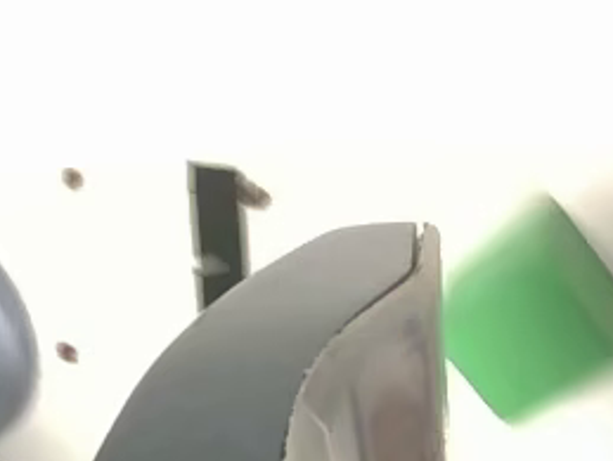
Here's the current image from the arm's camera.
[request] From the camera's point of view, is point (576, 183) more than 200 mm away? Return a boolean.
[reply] True
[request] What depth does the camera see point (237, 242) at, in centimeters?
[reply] 30.4 cm.
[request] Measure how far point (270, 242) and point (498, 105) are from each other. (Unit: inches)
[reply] 3.4 in.
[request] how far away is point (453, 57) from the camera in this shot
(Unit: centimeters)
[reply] 26.0 cm.
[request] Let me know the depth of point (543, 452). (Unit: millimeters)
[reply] 293 mm.
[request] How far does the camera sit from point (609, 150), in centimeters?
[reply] 25.4 cm.
